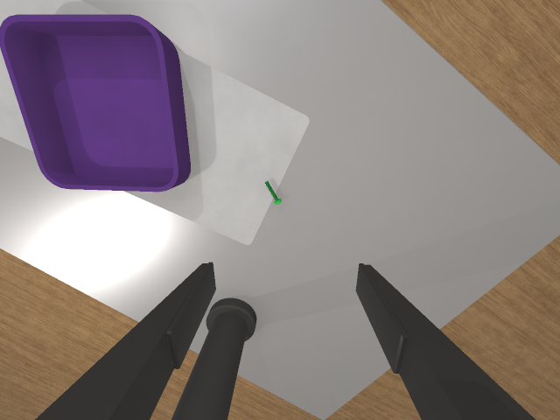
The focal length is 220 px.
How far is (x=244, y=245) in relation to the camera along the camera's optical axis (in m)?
0.363

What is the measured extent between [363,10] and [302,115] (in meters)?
0.133

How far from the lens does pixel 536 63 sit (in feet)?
3.117

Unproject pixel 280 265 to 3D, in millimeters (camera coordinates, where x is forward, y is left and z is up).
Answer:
(372, -1, -94)

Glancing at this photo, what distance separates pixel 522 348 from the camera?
1437 millimetres

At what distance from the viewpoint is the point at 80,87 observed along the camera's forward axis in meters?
0.296

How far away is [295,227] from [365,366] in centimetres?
32.9

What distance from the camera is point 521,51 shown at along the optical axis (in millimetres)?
939

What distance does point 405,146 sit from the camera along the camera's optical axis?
0.993 ft

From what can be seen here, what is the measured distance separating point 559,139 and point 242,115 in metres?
1.578

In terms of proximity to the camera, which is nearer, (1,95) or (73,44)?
(73,44)

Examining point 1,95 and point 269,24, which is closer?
point 269,24

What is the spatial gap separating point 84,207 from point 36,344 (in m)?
2.231

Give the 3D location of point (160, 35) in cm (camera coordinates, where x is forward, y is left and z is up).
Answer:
(24.8, 13.5, 19.8)

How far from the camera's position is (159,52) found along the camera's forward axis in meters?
0.248

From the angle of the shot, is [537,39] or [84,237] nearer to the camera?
[84,237]

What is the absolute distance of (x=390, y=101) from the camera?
11.27 inches

